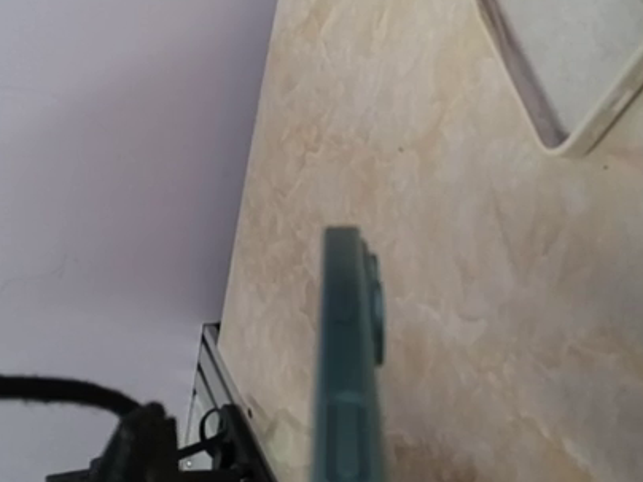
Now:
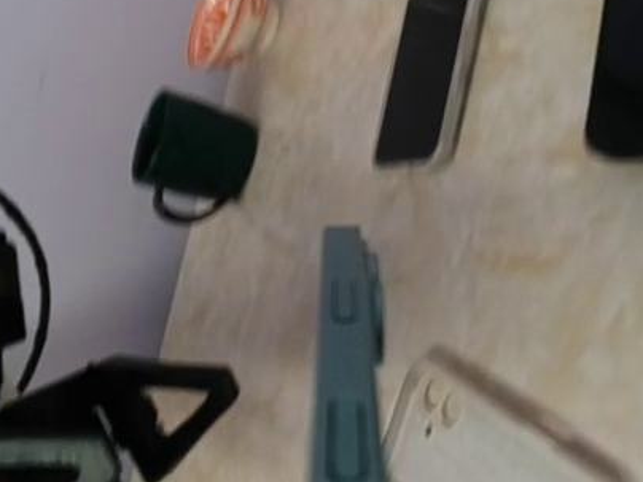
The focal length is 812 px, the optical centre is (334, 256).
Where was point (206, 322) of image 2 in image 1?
[325, 24]
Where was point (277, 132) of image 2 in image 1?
out of view
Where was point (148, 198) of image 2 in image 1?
out of view
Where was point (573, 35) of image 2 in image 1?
out of view
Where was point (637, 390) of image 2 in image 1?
out of view
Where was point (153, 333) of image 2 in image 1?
[256, 38]
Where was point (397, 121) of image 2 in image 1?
out of view
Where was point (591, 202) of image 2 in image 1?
out of view
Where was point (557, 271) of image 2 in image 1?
out of view
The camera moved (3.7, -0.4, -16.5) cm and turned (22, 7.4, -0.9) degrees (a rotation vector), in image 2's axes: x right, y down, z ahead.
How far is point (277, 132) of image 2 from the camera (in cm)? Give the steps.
Same point in image 1: out of view, so can't triangulate
Depth ≈ 66.4 cm
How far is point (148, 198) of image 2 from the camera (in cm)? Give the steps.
Same point in image 1: out of view, so can't triangulate
Depth ≈ 83.8 cm
